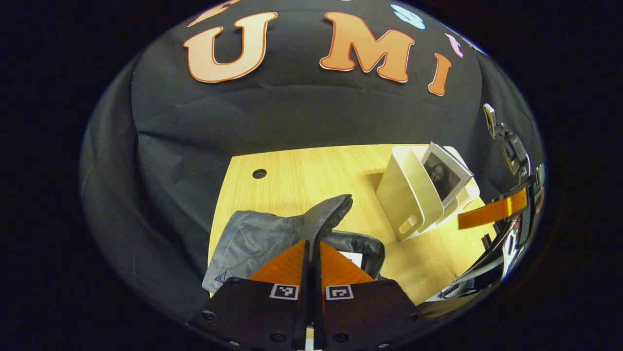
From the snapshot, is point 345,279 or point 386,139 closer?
point 345,279

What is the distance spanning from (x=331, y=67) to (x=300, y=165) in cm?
44.2

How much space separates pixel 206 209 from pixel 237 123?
617 millimetres

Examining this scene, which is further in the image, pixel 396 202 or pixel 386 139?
pixel 386 139

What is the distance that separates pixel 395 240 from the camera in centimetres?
38.7

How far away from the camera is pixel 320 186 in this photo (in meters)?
0.543

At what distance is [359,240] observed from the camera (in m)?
0.306

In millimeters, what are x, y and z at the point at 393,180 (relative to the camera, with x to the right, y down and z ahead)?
(240, 4, 408)

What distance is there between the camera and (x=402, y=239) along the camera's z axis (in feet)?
1.221

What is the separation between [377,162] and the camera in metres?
0.650

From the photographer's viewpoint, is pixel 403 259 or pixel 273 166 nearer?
pixel 403 259

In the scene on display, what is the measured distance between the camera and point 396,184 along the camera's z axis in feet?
1.279

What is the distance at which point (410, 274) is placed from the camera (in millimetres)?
298

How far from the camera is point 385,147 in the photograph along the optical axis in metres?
0.745

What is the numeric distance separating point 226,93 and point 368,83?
20.15 inches

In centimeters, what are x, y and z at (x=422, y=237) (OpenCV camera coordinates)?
(36.8, 21.7, 38.2)

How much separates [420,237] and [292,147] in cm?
65.4
